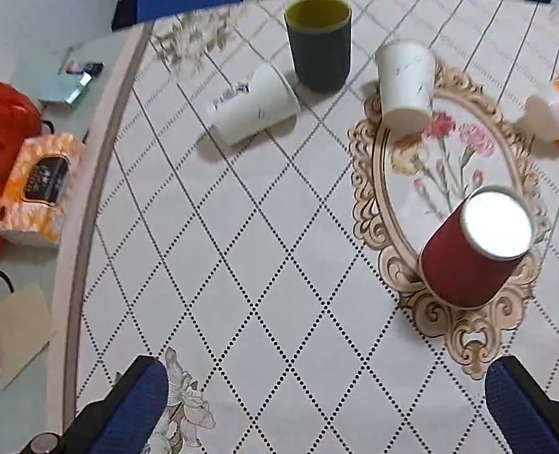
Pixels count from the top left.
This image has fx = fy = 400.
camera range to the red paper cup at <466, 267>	27.8 centimetres
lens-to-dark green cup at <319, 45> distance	38.3 centimetres
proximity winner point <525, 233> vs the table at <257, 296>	point <525, 233>
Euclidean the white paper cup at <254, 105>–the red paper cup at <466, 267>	26.0 centimetres
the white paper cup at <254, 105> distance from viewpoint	40.2 centimetres
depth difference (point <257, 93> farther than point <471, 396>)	9.6 centimetres
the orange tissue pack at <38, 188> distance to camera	41.4 centimetres
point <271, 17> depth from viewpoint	53.4 centimetres
